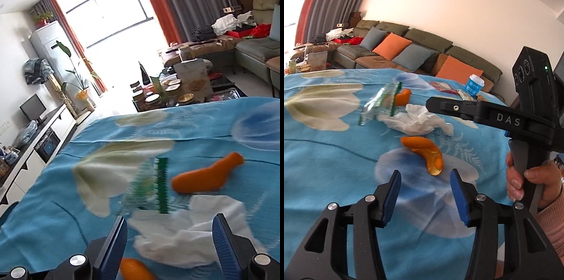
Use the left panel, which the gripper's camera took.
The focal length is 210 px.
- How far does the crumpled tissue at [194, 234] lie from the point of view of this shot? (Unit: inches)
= 5.2
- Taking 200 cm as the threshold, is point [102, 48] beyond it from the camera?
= yes
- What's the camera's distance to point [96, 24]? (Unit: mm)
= 3476
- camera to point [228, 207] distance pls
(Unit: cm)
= 14.9
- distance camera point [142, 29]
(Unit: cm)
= 353.3
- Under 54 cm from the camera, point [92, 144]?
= yes
